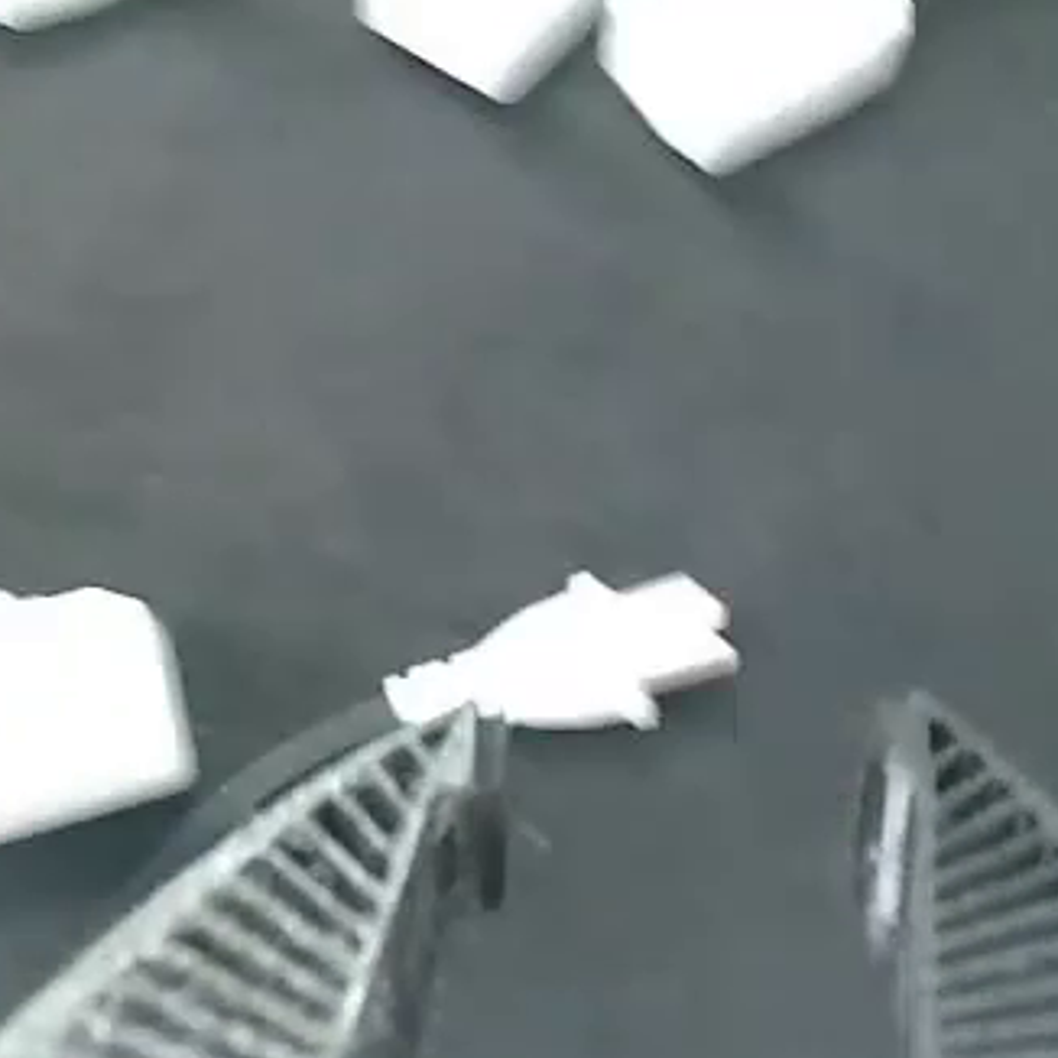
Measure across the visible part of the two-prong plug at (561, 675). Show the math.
Actual size ≈ 2.3 cm
Edges: (561, 592), (561, 728)
Size in pixels = 728 - 592 = 136 px
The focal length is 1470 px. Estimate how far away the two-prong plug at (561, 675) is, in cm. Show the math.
Distance = focal length × actual size / size in pixels = 1470 × 2.3 / 136 = 24.9 cm
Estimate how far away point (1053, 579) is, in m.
0.25
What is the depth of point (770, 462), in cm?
25.8
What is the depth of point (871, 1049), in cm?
22.6
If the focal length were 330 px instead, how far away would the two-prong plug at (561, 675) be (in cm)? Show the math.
Distance = focal length × actual size / size in pixels = 330 × 2.3 / 136 = 5.6 cm
